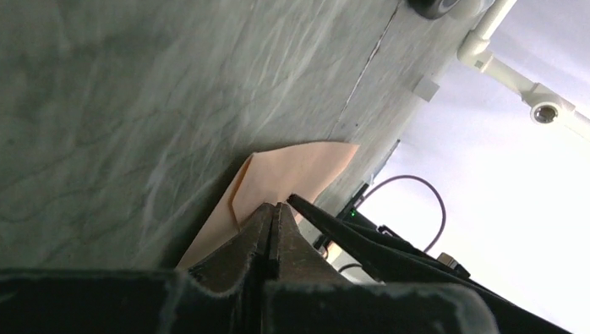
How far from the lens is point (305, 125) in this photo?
0.130m

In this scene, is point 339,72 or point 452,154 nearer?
point 339,72

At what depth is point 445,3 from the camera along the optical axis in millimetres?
148

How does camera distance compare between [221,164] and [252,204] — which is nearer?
[221,164]

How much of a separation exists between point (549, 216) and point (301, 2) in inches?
35.05

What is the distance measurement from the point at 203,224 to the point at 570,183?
2.752 ft

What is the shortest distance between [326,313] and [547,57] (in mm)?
799

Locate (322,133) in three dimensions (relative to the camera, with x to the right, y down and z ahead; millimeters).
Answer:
(12, -15, 160)

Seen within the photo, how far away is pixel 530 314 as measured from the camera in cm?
12.8

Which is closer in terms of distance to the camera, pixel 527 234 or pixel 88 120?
pixel 88 120

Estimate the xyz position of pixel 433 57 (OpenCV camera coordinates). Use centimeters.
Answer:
(13.1, -10.4, 34.9)

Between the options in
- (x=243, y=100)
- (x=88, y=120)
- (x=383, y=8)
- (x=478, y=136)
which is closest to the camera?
(x=88, y=120)

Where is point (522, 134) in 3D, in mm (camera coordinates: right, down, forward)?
(453, -64, 731)

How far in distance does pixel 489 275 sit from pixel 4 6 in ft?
3.476

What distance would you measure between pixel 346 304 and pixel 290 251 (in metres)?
0.061

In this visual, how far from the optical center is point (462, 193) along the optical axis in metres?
0.852

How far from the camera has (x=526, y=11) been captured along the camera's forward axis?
2.116 ft

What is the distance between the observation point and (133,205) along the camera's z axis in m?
0.067

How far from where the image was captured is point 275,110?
3.82 inches

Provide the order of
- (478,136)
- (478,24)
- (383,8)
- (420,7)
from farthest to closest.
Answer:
(478,136) > (478,24) > (420,7) > (383,8)

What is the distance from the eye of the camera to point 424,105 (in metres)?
0.813

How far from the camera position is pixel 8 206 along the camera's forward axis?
0.043 meters

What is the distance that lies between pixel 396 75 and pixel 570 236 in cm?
77.0
